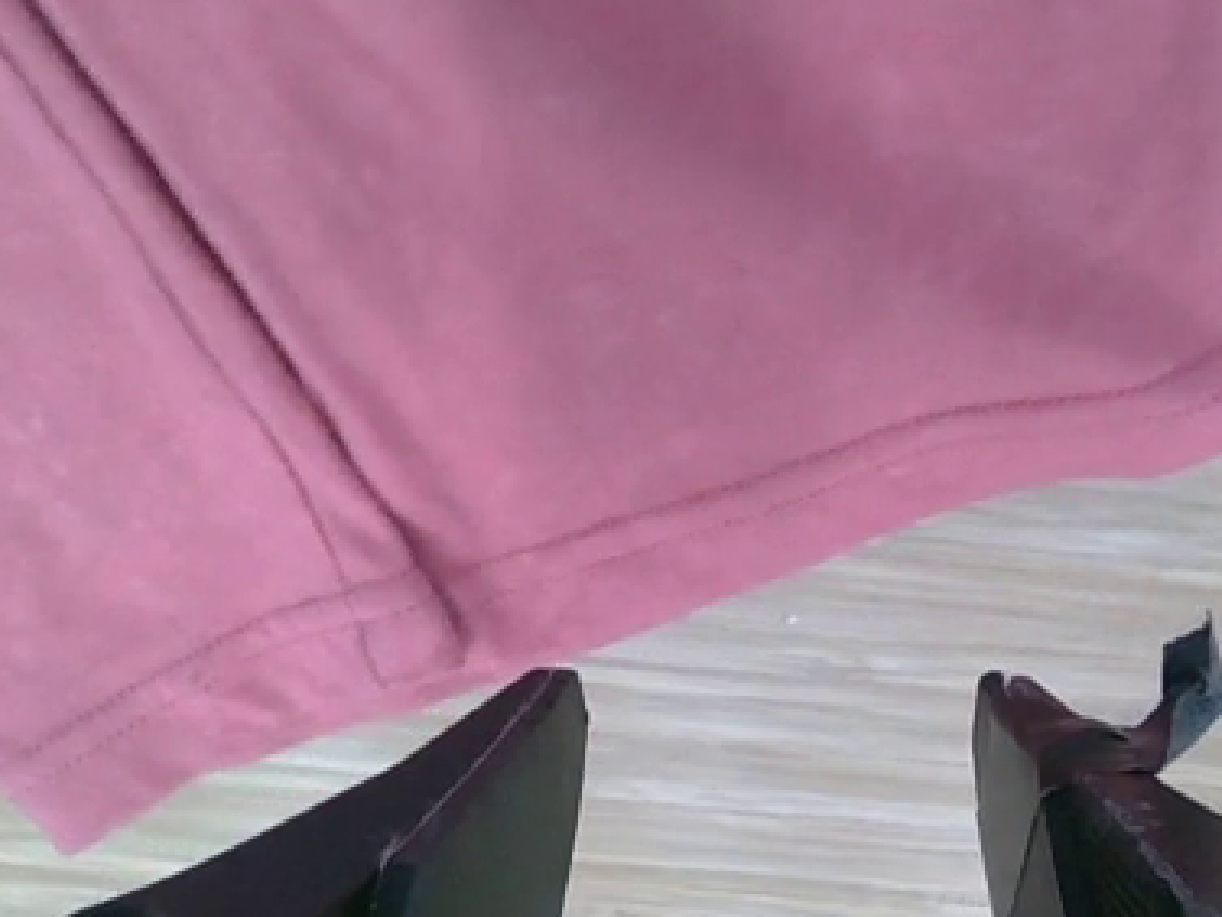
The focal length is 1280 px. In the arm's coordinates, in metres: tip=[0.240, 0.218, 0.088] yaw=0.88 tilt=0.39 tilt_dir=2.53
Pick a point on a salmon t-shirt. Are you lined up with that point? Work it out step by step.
Salmon t-shirt: pixel (378, 235)
Going straight down, the gripper lands at: (797, 451)
Error right in the image ≈ -0.065 m
Error up in the image ≈ 0.037 m
Image right, in the arm's axes = (cos(yaw), sin(yaw)) = (cos(0.88), sin(0.88)) = (0.637, 0.771)
Image up, in the arm's axes = (-sin(yaw), cos(yaw)) = (-0.771, 0.637)
Move = error right × image right + error up × image up = -0.065 × (0.637, 0.771) + 0.037 × (-0.771, 0.637) = (-0.070, -0.027) m
New position = tip + move = (0.240, 0.218) + (-0.070, -0.027) = (0.170, 0.191) m
Distance to move = √((-0.070)² + (-0.027)²) = 0.075 m
Lined up (within 0.02 m)? 0.075 ≥ 0.02, so no
